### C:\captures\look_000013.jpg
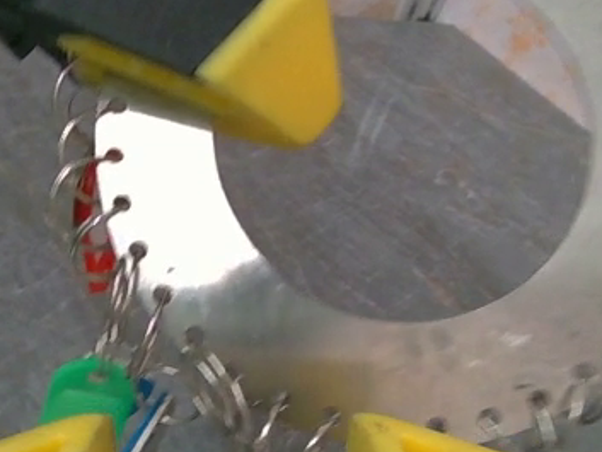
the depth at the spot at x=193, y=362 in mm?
145 millimeters

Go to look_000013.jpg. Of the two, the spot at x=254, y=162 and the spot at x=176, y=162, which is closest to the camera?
The spot at x=176, y=162

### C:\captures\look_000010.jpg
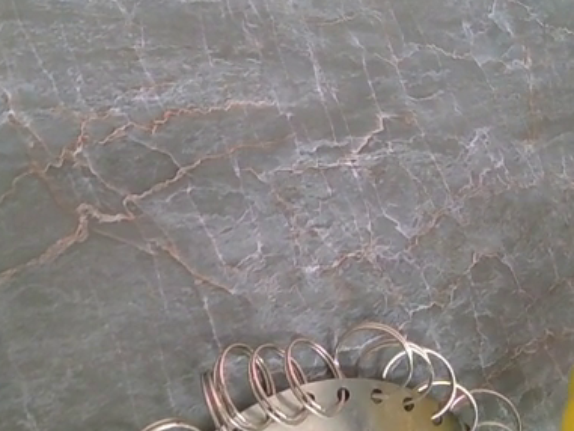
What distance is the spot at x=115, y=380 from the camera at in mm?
140 millimeters

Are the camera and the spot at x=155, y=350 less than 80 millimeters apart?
No

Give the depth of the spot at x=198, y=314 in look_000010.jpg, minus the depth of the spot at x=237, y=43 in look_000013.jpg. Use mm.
25 millimeters

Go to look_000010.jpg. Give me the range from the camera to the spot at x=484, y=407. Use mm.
201 millimeters

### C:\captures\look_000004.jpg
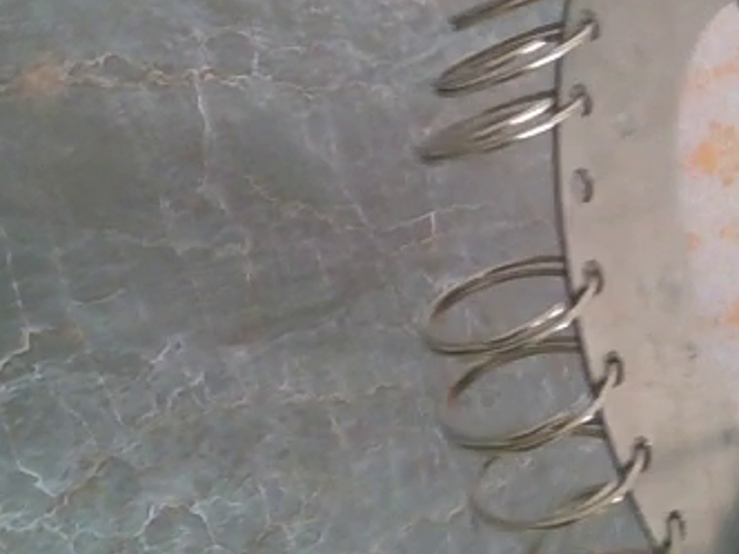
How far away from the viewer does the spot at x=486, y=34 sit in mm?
495 millimeters

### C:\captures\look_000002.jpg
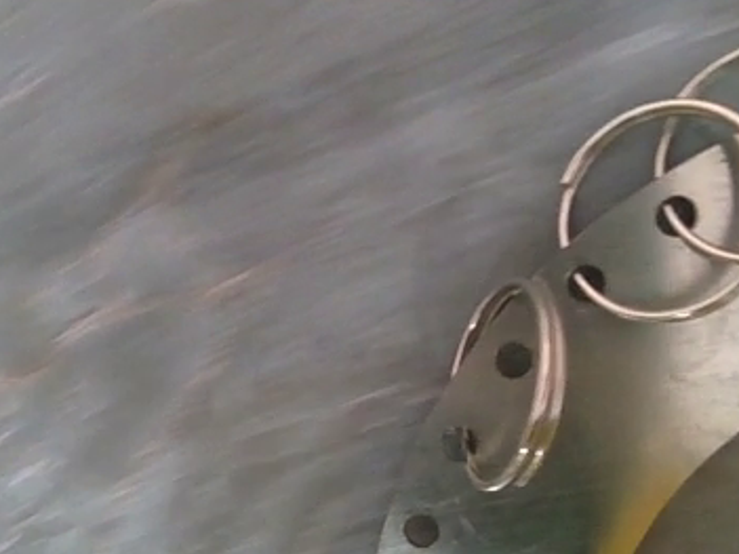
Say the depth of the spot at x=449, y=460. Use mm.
99 millimeters

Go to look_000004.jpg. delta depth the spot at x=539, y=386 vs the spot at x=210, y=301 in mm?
162 millimeters

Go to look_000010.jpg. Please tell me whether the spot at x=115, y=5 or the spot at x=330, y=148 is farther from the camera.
The spot at x=330, y=148

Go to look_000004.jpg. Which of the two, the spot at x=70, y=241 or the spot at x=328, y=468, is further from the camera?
The spot at x=328, y=468

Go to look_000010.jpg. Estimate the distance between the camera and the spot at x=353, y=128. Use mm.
198 millimeters

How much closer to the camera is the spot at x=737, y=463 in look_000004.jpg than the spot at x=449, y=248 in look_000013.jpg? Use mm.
319 millimeters

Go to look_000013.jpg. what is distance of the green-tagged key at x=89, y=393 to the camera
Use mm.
142 millimeters

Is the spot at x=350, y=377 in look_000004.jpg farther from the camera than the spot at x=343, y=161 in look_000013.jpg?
No

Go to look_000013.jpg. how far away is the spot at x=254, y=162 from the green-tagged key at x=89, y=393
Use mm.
321 millimeters

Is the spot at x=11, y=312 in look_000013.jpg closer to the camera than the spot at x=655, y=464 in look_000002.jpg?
No

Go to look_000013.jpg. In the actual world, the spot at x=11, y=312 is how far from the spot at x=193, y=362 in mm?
189 millimeters

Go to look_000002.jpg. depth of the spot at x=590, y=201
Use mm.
96 millimeters

